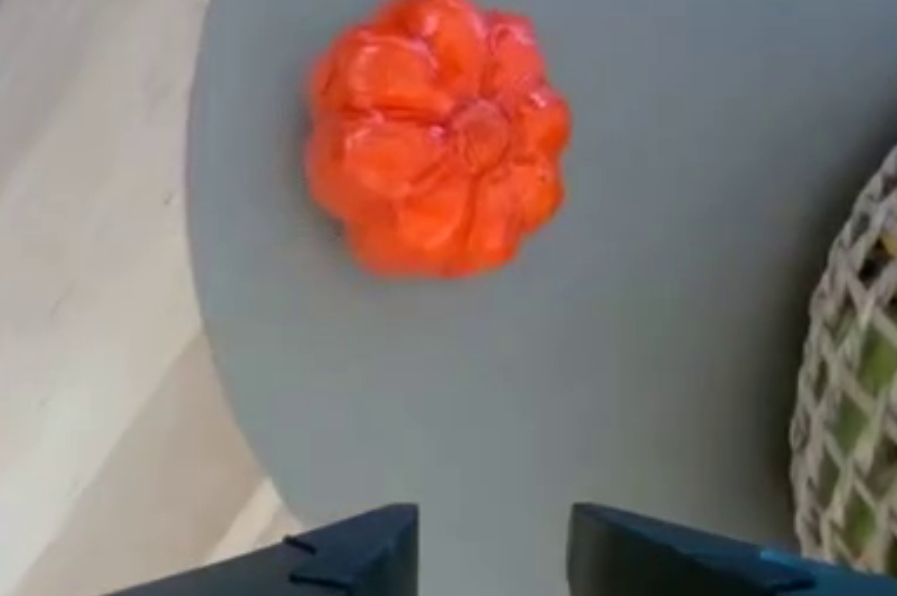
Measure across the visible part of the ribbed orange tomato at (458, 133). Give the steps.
True size: about 7.2 cm
Opposite edges: (311, 122), (566, 141)
Size in pixels = sqrt((566 - 311)^2 + (141 - 122)^2) = 256 px
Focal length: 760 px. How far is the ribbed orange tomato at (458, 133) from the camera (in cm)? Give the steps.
Depth = focal length * true size / size in pixels = 760 * 7.2 / 256 = 21.4 cm
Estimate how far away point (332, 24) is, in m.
0.232
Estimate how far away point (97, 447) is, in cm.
24.0
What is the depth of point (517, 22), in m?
0.206
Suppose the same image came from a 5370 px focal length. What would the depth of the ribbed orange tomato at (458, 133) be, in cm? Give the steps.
Depth = focal length * true size / size in pixels = 5370 * 7.2 / 256 = 151.0 cm
